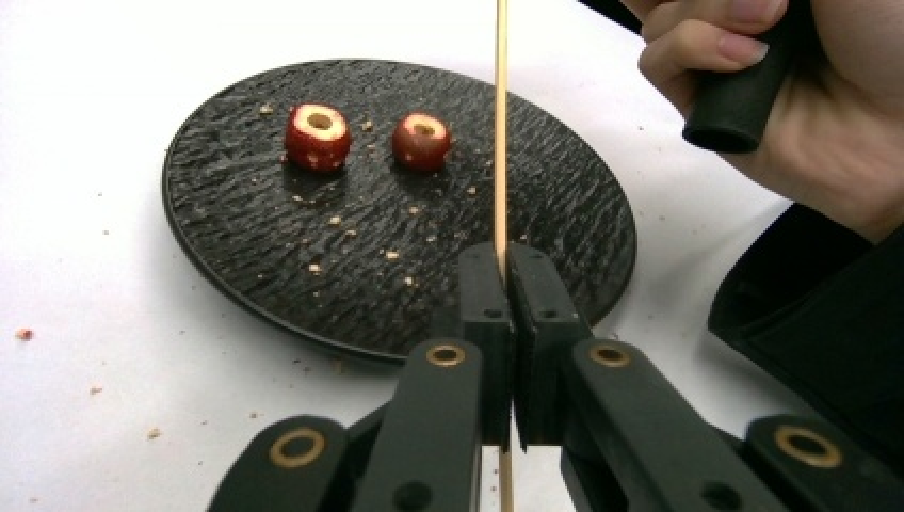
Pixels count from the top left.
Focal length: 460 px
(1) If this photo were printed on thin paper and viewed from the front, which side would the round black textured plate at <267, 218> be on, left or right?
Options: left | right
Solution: left
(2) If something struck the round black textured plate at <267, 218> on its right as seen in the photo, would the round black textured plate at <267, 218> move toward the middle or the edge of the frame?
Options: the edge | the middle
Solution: the edge
